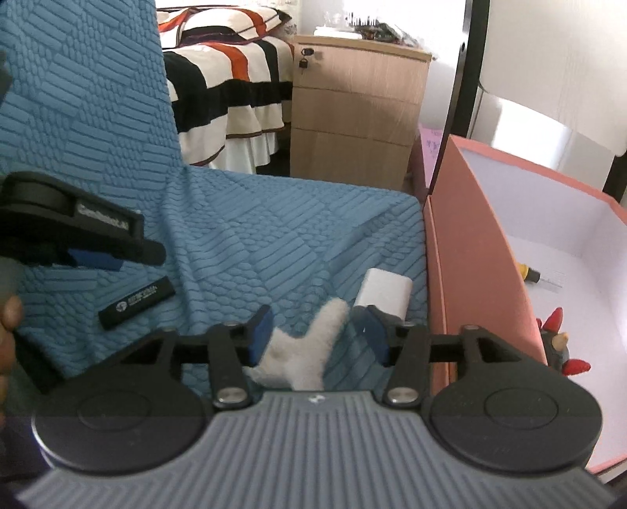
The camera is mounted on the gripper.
orange box position in the image: x=470, y=274
range to pixel x=104, y=102: 9.8 in
distance pixel x=82, y=290 to pixel x=473, y=328: 13.3 in
white block (x, y): x=386, y=294
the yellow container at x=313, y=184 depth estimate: Not in view
